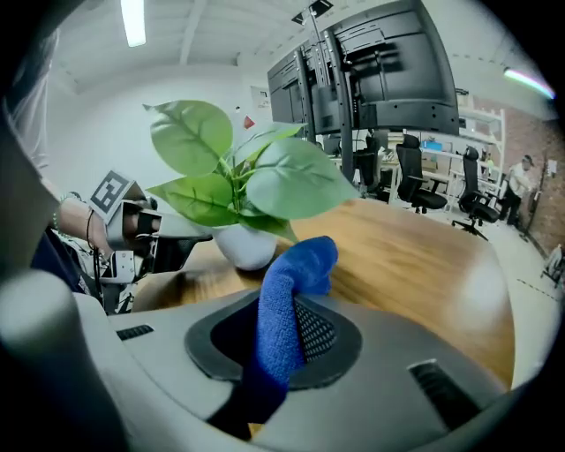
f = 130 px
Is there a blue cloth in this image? yes
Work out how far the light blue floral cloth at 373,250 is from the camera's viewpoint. I can't answer that: there isn't a light blue floral cloth in the photo.
